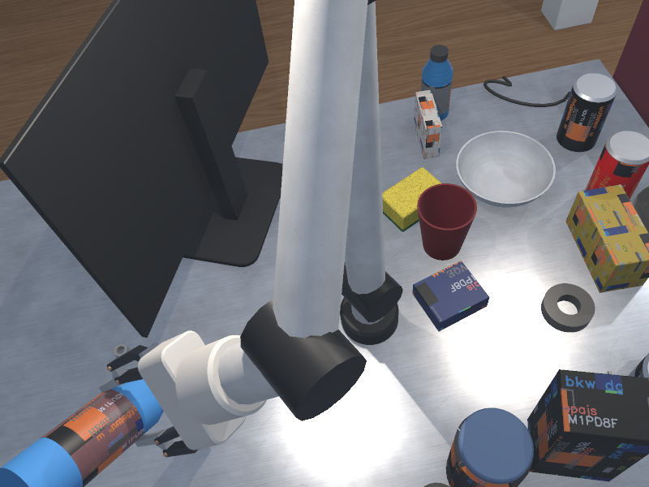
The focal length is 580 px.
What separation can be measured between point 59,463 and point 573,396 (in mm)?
497

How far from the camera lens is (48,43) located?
2.339 meters

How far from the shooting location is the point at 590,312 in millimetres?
815

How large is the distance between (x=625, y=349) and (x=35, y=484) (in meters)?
0.729

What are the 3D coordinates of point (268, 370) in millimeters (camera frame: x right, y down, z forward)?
(-39, 89, 408)

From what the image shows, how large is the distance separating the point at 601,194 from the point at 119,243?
2.215 ft

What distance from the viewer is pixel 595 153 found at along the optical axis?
0.996 m

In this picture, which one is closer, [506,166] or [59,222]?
[59,222]

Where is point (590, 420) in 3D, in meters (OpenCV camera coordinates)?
(0.268, 0.178, 0.584)

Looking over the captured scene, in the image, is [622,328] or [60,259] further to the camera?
[60,259]

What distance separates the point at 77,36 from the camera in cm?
234.8

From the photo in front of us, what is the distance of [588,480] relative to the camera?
0.714 metres

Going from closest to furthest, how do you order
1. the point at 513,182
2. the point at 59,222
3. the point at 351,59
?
the point at 351,59
the point at 59,222
the point at 513,182

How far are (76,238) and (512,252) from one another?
2.052 feet

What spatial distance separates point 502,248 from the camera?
90.8cm

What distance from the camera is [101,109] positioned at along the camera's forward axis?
2.017ft

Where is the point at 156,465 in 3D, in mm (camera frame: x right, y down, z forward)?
(-223, 295, 773)

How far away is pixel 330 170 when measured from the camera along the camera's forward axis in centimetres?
38.6

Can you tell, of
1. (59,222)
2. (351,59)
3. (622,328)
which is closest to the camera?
(351,59)

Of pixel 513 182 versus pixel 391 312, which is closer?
pixel 391 312

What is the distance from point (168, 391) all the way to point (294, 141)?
24.7cm

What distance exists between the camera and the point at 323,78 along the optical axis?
0.375 metres

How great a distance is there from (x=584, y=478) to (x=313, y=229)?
0.548 m
